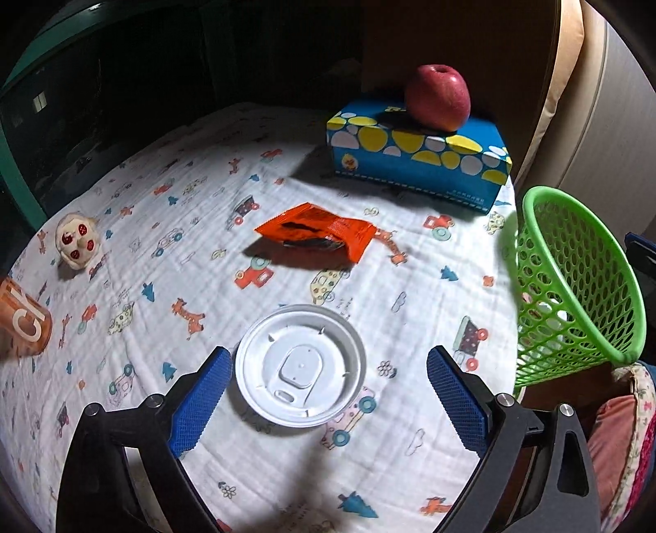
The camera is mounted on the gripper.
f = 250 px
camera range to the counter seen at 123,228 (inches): 11.8
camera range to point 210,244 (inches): 10.5
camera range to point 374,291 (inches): 8.8
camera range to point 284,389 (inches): 6.9
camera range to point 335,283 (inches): 9.0
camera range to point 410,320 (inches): 8.0
